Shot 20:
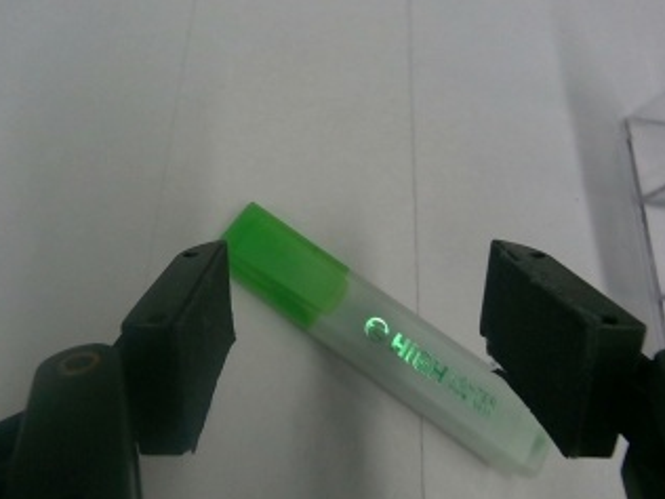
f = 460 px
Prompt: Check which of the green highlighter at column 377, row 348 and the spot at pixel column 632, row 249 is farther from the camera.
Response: Comparing how far the green highlighter at column 377, row 348 and the spot at pixel column 632, row 249 are from the camera, the farther is the spot at pixel column 632, row 249.

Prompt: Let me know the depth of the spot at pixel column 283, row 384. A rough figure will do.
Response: Judging by eye, the spot at pixel column 283, row 384 is 15 centimeters from the camera.

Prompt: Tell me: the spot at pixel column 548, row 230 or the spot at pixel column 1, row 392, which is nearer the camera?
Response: In the depth comparison of the spot at pixel column 548, row 230 and the spot at pixel column 1, row 392, the closer one is the spot at pixel column 1, row 392.

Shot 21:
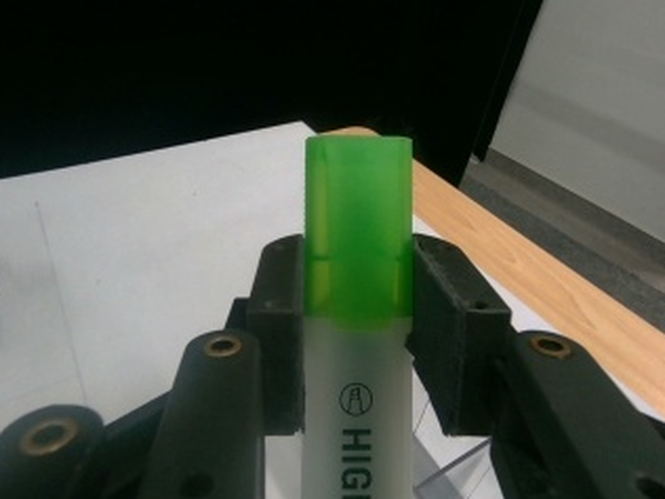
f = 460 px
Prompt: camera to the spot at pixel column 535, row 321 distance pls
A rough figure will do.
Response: In camera coordinates, the spot at pixel column 535, row 321 has a depth of 34 centimeters.

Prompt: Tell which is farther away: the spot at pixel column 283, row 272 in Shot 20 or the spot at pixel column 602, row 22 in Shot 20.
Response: Ranking the spot at pixel column 283, row 272 in Shot 20 and the spot at pixel column 602, row 22 in Shot 20 by depth, the farther comes out as the spot at pixel column 602, row 22 in Shot 20.

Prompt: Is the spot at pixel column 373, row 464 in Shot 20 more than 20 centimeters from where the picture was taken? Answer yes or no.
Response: No.

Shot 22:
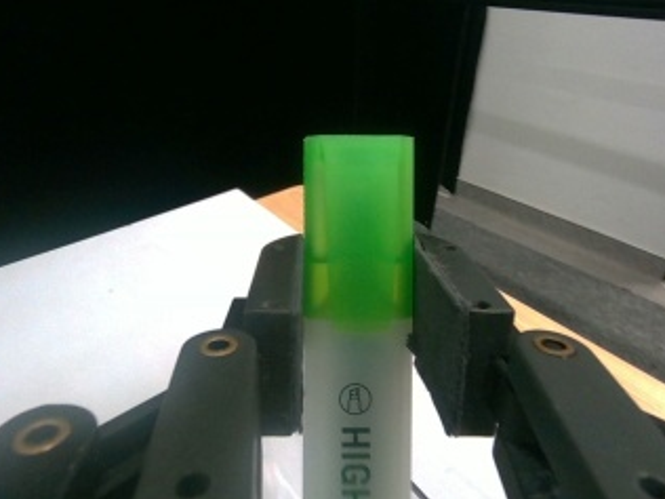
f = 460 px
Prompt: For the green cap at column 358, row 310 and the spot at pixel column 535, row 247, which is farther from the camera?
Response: Between the green cap at column 358, row 310 and the spot at pixel column 535, row 247, the greater distance from the camera belongs to the spot at pixel column 535, row 247.

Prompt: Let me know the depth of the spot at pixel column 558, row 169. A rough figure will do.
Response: Looking through the camera, the spot at pixel column 558, row 169 is about 146 centimeters away.

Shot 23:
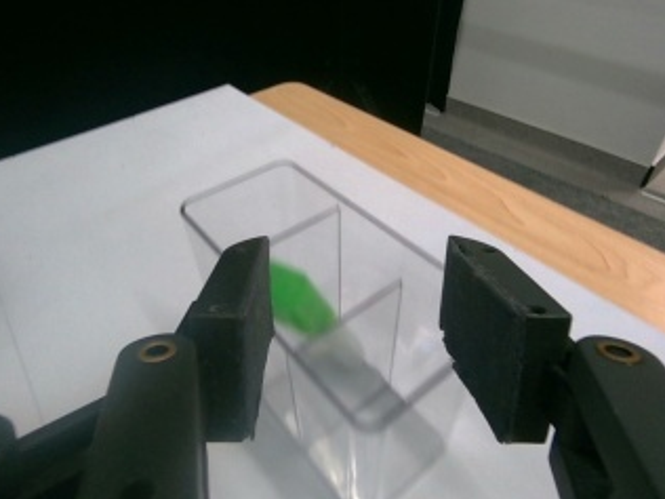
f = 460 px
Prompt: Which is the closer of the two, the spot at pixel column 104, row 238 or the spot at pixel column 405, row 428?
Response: Looking at the spot at pixel column 104, row 238 and the spot at pixel column 405, row 428, what sits nearer the lens is the spot at pixel column 405, row 428.

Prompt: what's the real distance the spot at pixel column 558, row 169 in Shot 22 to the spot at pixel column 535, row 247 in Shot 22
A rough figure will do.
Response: The distance of the spot at pixel column 558, row 169 in Shot 22 from the spot at pixel column 535, row 247 in Shot 22 is about 26 centimeters.

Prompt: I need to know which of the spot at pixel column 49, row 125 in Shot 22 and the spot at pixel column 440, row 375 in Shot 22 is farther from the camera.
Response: Of the spot at pixel column 49, row 125 in Shot 22 and the spot at pixel column 440, row 375 in Shot 22, the one with the larger depth is the spot at pixel column 49, row 125 in Shot 22.

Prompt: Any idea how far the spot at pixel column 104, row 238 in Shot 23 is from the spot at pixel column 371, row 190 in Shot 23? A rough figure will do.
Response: The actual distance between the spot at pixel column 104, row 238 in Shot 23 and the spot at pixel column 371, row 190 in Shot 23 is close to 21 centimeters.

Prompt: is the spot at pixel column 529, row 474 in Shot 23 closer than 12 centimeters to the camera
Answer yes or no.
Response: No.

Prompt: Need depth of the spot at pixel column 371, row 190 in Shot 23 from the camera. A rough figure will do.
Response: Along the camera's viewing axis, the spot at pixel column 371, row 190 in Shot 23 is 38 centimeters out.

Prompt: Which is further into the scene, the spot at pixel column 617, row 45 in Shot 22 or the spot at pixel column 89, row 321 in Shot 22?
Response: Ranking the spot at pixel column 617, row 45 in Shot 22 and the spot at pixel column 89, row 321 in Shot 22 by depth, the farther comes out as the spot at pixel column 617, row 45 in Shot 22.

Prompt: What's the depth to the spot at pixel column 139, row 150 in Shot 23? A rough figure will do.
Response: The camera's distance to the spot at pixel column 139, row 150 in Shot 23 comes out to 43 centimeters.

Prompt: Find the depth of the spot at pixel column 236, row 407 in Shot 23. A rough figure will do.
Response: The range from the camera to the spot at pixel column 236, row 407 in Shot 23 is 8 centimeters.

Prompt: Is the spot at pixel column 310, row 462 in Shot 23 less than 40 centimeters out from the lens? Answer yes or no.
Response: Yes.

